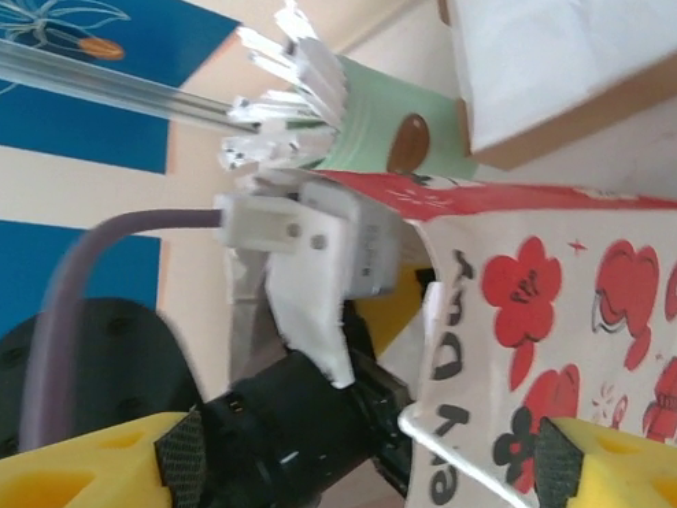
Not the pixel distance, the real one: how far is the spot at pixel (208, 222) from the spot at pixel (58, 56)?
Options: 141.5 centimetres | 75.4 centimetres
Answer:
75.4 centimetres
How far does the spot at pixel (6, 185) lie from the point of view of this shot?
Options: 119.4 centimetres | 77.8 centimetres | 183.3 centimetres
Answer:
77.8 centimetres
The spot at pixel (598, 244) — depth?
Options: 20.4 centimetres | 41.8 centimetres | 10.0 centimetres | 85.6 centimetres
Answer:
20.4 centimetres
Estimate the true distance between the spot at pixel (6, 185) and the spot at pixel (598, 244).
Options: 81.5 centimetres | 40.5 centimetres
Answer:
81.5 centimetres
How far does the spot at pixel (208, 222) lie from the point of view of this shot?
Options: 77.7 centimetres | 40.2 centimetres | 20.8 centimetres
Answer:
20.8 centimetres
